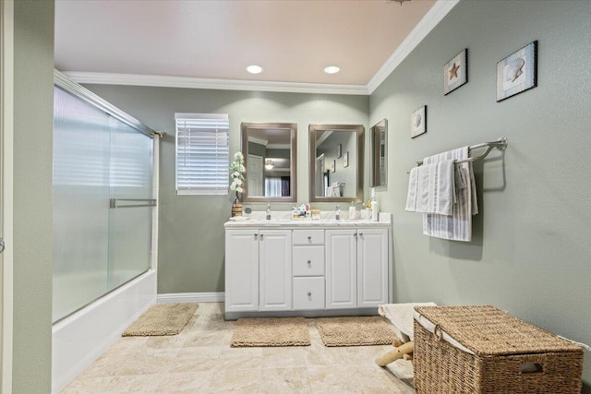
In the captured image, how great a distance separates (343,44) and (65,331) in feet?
9.11

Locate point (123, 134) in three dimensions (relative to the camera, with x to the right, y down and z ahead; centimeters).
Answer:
(-150, -55, 239)

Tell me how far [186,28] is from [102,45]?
0.83m

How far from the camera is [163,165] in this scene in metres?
2.97

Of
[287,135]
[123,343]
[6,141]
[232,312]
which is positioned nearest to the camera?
[6,141]

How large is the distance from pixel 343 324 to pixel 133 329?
1.77m

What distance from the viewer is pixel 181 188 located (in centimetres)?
297

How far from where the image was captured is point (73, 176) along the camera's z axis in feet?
5.79

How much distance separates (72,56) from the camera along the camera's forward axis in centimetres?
247

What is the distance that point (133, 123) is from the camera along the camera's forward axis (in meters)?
2.46

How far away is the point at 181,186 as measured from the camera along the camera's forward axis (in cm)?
297

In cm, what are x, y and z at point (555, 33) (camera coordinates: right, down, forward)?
(103, -64, 108)

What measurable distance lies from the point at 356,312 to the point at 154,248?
218 centimetres

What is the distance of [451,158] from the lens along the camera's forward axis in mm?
1601

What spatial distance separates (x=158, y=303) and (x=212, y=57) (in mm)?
2531

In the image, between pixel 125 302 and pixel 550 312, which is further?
pixel 125 302

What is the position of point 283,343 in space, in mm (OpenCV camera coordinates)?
(-93, 1099, 2047)

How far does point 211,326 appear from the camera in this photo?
2375mm

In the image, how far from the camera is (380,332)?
7.29 ft

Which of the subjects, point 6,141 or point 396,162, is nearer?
point 6,141

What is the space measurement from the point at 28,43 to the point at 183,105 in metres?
1.94

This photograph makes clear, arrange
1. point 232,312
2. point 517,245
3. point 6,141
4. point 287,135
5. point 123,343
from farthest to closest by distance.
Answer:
point 287,135
point 232,312
point 123,343
point 517,245
point 6,141

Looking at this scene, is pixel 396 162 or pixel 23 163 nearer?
pixel 23 163
